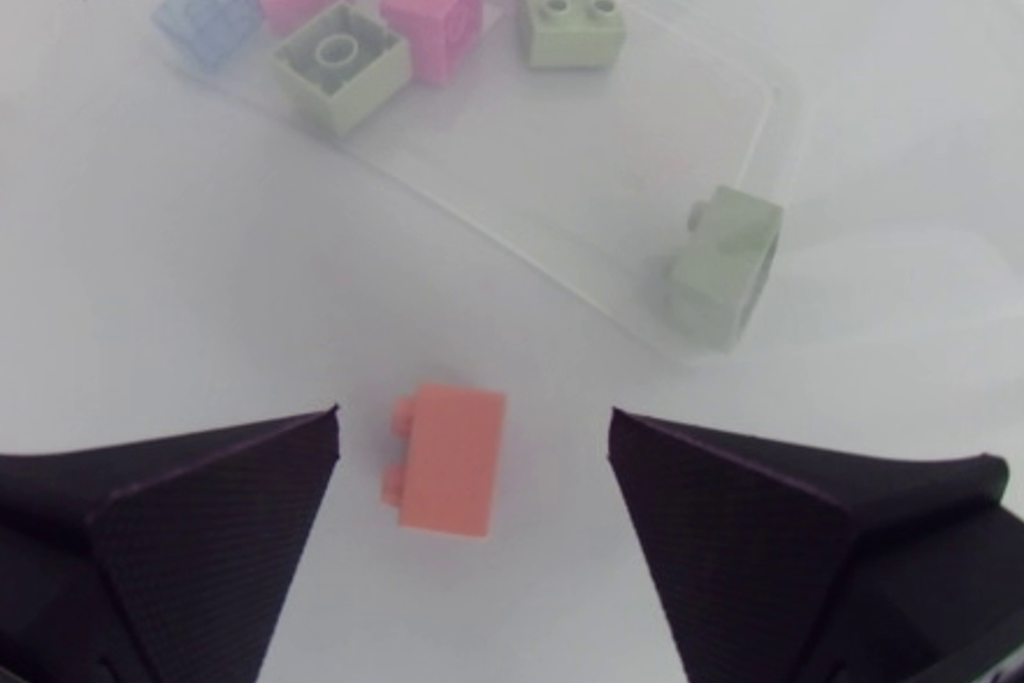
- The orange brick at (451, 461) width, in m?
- Approximately 0.019 m.
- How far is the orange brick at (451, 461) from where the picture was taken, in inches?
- Approximately 4.1 in.
